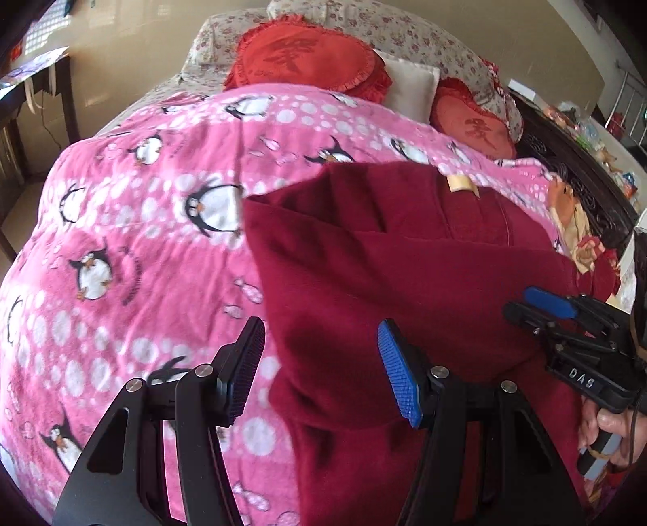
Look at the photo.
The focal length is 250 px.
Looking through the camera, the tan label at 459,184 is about 21.3 cm away.
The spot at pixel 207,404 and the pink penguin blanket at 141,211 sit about 17.6 cm from each other.
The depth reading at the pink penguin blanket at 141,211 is 16.6 cm.
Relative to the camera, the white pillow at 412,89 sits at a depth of 54.8 cm.
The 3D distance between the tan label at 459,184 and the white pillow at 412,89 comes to 55.3 cm.
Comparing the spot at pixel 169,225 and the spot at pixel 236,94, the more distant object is the spot at pixel 236,94.
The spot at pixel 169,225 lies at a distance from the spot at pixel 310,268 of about 12.0 cm.
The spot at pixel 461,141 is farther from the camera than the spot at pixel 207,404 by 57.6 cm.
